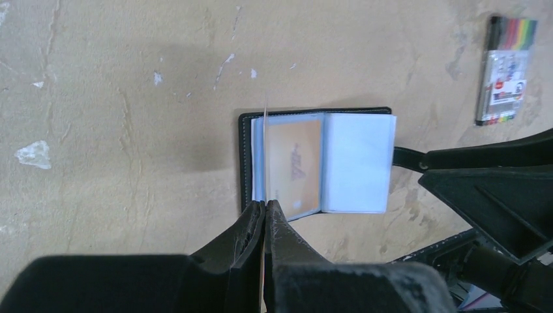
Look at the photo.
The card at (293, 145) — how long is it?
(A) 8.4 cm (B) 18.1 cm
A
